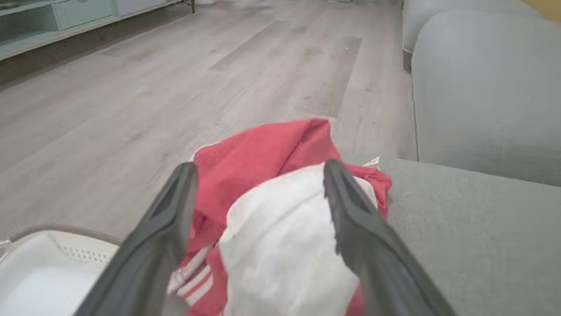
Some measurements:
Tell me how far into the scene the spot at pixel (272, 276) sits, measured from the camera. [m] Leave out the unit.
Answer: 0.18
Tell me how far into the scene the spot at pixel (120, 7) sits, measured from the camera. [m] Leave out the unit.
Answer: 1.95
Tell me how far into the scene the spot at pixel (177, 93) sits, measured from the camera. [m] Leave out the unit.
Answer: 1.45
